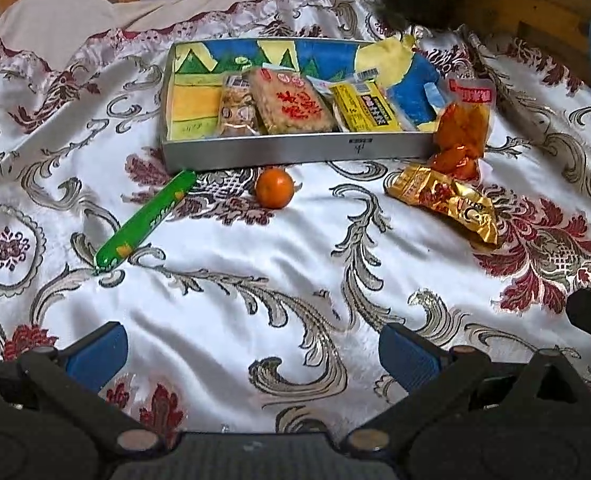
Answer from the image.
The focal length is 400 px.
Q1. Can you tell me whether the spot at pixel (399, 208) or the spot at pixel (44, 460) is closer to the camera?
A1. spot at pixel (44, 460)

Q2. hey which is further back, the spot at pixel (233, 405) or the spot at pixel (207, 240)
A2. spot at pixel (207, 240)

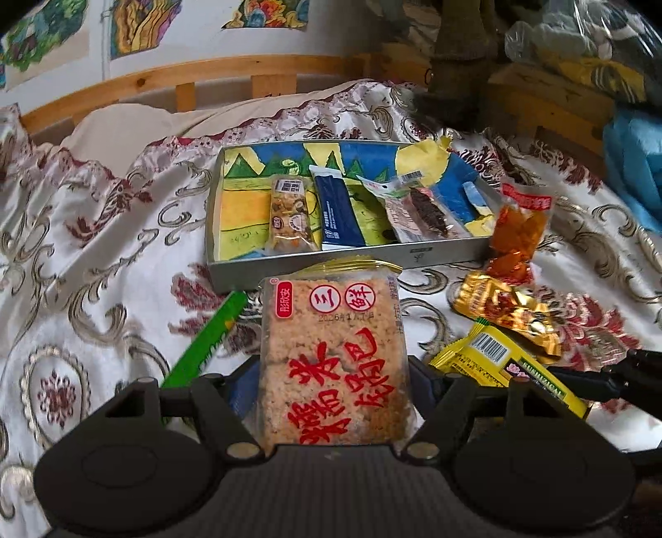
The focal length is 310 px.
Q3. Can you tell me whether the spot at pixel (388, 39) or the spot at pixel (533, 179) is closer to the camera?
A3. spot at pixel (533, 179)

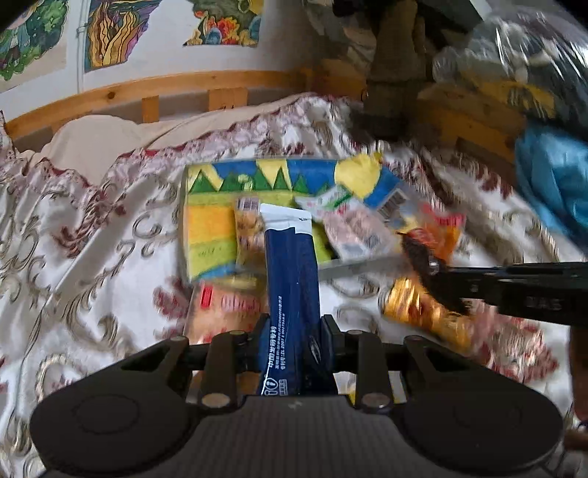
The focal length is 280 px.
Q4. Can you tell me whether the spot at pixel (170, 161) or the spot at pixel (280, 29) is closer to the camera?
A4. spot at pixel (170, 161)

